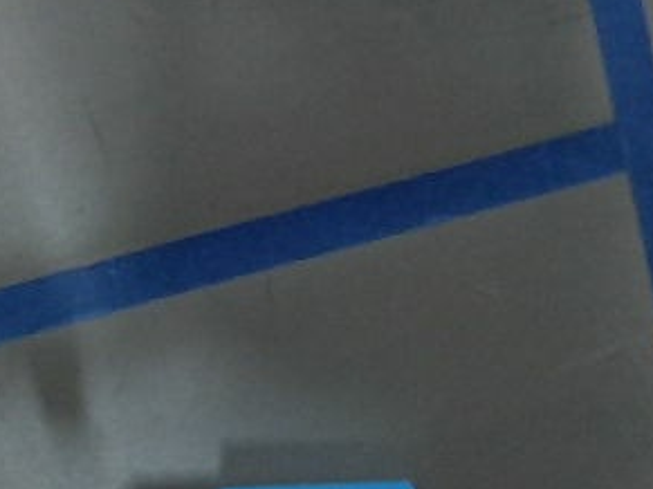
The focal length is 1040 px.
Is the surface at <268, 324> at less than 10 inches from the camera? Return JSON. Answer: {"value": true}
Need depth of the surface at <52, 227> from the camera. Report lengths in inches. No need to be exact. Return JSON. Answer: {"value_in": 7}
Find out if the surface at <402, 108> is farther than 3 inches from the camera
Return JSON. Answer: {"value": true}
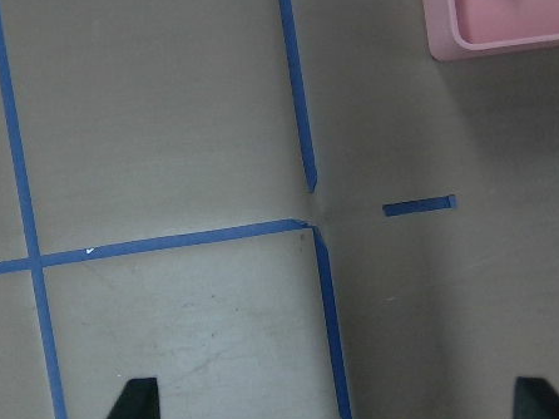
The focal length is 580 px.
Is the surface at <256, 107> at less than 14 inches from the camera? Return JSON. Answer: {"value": false}
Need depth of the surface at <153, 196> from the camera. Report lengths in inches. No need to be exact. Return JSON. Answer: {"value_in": 19}
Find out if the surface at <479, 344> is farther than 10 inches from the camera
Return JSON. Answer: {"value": true}
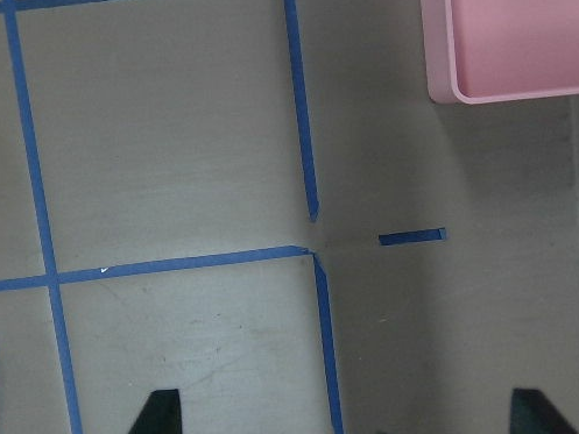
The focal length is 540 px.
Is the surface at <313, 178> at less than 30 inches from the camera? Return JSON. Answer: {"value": true}
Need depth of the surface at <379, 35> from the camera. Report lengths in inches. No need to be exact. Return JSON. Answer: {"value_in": 18}
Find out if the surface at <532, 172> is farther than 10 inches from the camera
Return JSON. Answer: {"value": true}
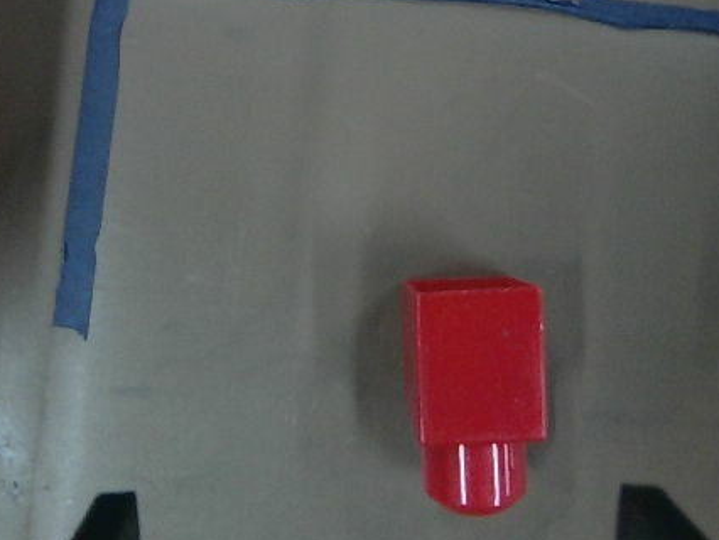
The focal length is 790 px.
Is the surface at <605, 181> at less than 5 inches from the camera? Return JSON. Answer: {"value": false}
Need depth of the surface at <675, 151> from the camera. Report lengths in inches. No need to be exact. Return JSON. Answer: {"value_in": 9}
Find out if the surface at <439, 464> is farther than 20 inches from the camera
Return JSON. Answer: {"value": false}
